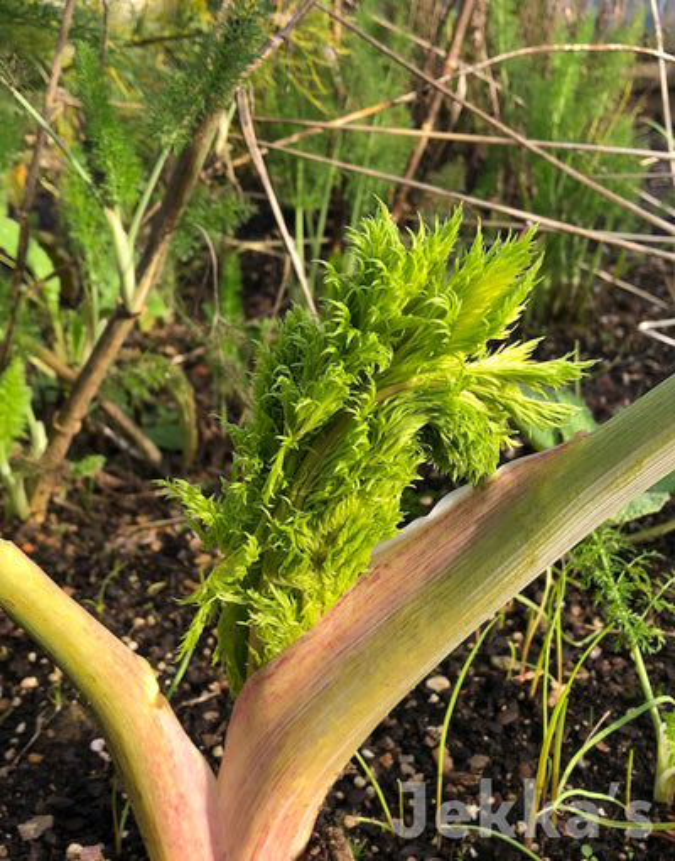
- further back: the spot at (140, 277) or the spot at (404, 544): The spot at (140, 277)
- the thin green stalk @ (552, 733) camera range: 0.599 meters
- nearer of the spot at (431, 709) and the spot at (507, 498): The spot at (507, 498)
